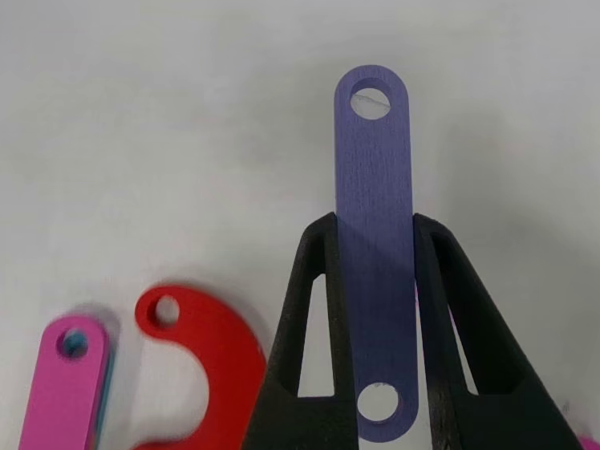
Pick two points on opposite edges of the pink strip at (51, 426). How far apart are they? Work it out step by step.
Real span ≈ 2.2 cm
Opposite edges: (24, 420), (98, 436)
Span in pixels = sqrt((98 - 24)^2 + (436 - 420)^2) = 76 px
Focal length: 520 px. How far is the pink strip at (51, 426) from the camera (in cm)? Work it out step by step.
Distance from the camera = focal length * real span / span in pixels = 520 * 2.2 / 76 = 15.1 cm
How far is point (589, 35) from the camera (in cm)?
18.5
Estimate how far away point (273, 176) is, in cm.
17.6
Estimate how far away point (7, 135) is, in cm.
17.3
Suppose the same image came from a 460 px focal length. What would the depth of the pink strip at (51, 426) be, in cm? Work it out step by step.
Distance from the camera = focal length * real span / span in pixels = 460 * 2.2 / 76 = 13.3 cm
